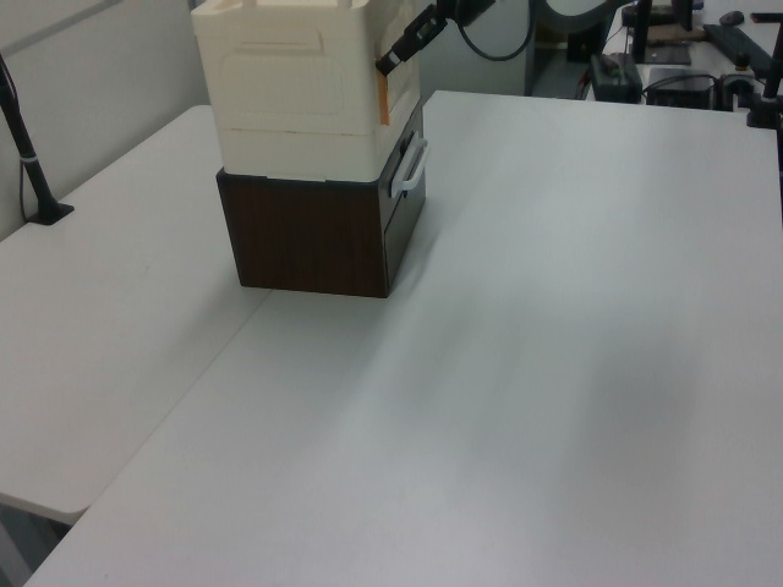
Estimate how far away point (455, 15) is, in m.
0.947
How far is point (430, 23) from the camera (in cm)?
95.8
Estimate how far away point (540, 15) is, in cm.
83.8
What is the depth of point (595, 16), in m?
0.813
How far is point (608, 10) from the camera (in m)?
0.807
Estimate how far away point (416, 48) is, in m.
0.961
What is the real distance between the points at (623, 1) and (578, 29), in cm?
5.5
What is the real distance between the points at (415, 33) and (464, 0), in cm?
7.2
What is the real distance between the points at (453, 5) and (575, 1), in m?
0.190
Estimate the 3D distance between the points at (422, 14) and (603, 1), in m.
0.261
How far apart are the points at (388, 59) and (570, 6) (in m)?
0.291
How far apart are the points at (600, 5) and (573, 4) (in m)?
0.029
